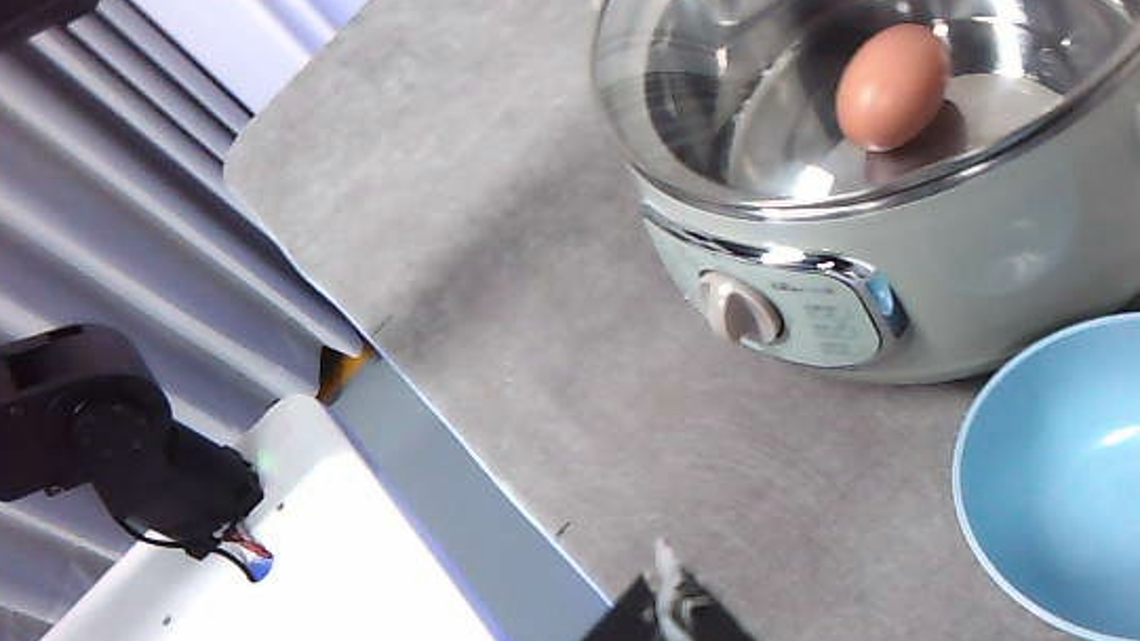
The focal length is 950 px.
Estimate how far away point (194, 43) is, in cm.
131.8
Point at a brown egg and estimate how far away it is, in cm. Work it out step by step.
Pixel: (892, 87)
Endpoints: (848, 64), (938, 109)
Apparent span = √((938 − 848)² + (109 − 64)²) = 101 px
Real span ≈ 4.3 cm
Distance from the camera = focal length × real span / apparent span = 950 × 4.3 / 101 = 40.4 cm
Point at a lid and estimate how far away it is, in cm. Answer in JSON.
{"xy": [723, 47], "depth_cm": 45.2}
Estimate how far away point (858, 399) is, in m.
0.435
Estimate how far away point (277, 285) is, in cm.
162.5
